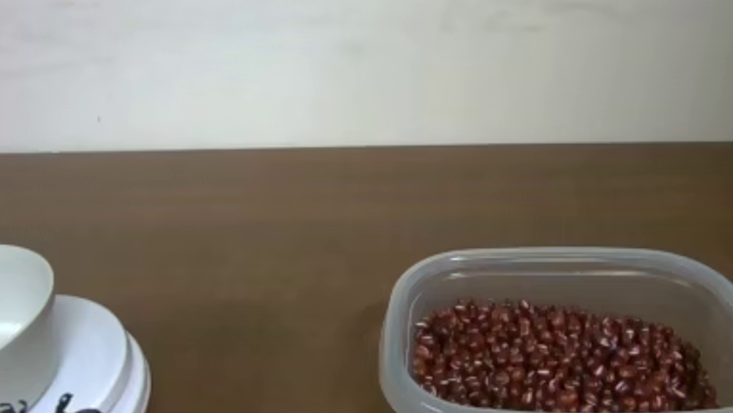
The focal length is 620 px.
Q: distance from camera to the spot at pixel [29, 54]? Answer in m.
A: 0.633 metres
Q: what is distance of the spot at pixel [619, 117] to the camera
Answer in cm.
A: 59.2 centimetres
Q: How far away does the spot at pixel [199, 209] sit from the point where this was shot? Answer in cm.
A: 54.2 centimetres
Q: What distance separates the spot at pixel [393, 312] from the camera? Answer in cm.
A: 27.9 centimetres
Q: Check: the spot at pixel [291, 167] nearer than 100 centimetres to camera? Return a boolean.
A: True
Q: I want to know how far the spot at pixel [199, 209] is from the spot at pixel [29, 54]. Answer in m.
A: 0.254 metres
